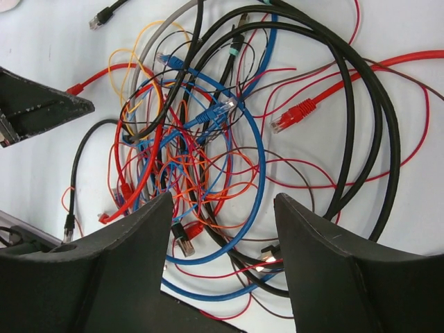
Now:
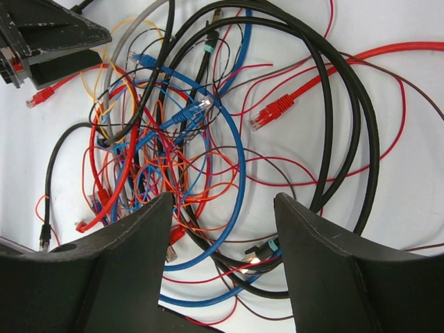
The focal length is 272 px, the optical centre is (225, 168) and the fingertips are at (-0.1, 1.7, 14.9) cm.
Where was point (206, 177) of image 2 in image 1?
[226, 176]
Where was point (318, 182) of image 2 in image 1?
[337, 186]
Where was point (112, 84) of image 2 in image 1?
[138, 84]
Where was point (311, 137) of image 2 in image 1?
[332, 141]
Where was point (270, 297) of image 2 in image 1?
[284, 296]
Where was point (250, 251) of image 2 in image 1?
[266, 250]
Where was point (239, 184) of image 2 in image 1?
[259, 185]
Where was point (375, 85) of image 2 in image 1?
[399, 92]
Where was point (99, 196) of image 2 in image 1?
[122, 190]
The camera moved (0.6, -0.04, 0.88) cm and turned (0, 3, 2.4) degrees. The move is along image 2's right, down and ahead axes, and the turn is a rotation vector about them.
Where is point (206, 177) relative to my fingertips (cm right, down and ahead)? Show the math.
Match in image 1: (226, 176)
Lens distortion: small
Without the rotation = (226, 176) rotated by (0, -3, -2.4) degrees = (212, 176)
Parallax in x = 212 - 206 = 6 px, too small to triangulate
Depth by eye ≈ 28.3 cm
Right of the camera = (x - centre x) × depth / focal length = (206 - 225) × 28.3 / 272 = -2.0 cm
Down from the camera = (y - centre y) × depth / focal length = (177 - 168) × 28.3 / 272 = 0.9 cm
From the fingertips = (right, down, depth) - fingertips = (-2.0, 0.9, 28.3) - (-0.1, 1.7, 14.9) = (-1.9, -0.8, 13.4) cm
Between the fingers? no
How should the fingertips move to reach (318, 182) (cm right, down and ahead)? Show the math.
Match in image 1: (337, 186)
Lens distortion: small
Without the rotation = (337, 186) rotated by (0, -3, -2.4) degrees = (321, 181)
Parallax in x = 321 - 318 = 3 px, too small to triangulate
Depth by eye ≈ 20.9 cm
Right of the camera = (x - centre x) × depth / focal length = (318 - 225) × 20.9 / 272 = 7.1 cm
Down from the camera = (y - centre y) × depth / focal length = (182 - 168) × 20.9 / 272 = 1.1 cm
From the fingertips = (right, down, depth) - fingertips = (7.1, 1.1, 20.9) - (-0.1, 1.7, 14.9) = (7.2, -0.6, 6.0) cm
Between the fingers? no
